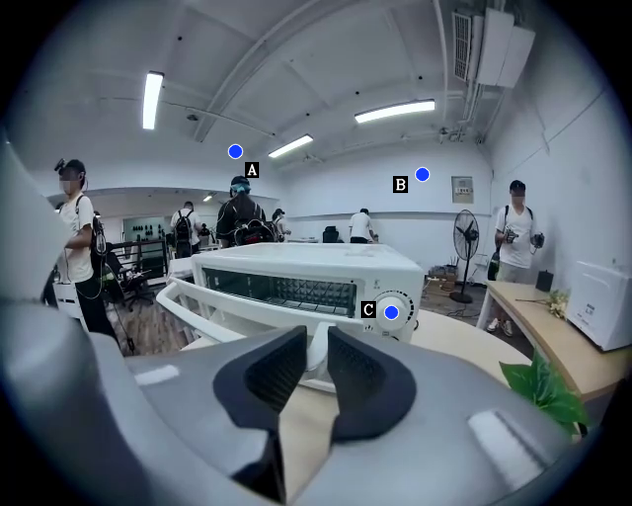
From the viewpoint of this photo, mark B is 9 feet away.
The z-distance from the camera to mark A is 11 feet.
